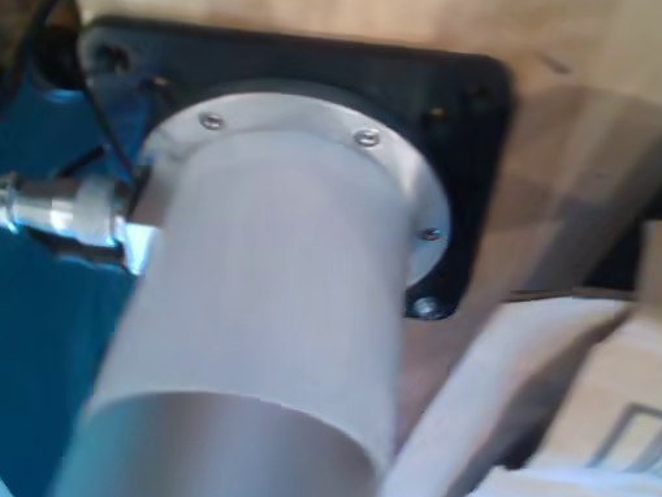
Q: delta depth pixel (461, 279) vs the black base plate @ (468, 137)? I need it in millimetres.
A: 64 millimetres
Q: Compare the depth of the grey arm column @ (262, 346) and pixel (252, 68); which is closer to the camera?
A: the grey arm column @ (262, 346)
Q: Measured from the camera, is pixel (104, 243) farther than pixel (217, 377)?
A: yes
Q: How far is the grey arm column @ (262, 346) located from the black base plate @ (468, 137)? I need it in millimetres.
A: 112 millimetres
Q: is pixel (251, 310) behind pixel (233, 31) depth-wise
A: no
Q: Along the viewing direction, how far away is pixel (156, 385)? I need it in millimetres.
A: 212 millimetres
